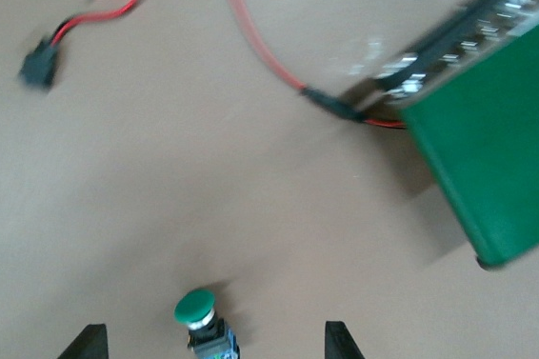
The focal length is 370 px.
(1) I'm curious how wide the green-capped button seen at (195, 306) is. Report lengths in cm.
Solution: I'd say 3.9 centimetres.
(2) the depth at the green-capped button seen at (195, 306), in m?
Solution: Estimated at 0.327 metres.
